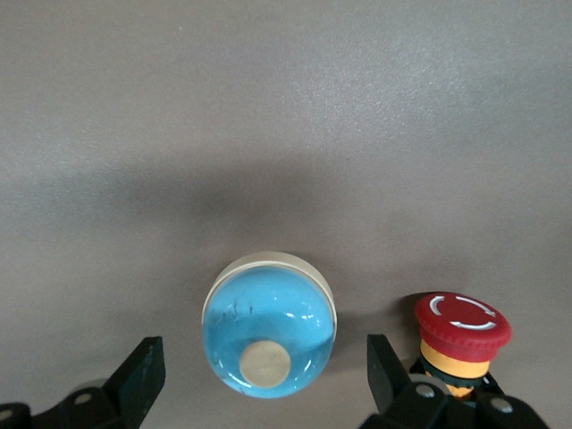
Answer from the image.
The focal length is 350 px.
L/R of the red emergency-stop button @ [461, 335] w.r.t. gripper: Right
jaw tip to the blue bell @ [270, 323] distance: 3 centimetres
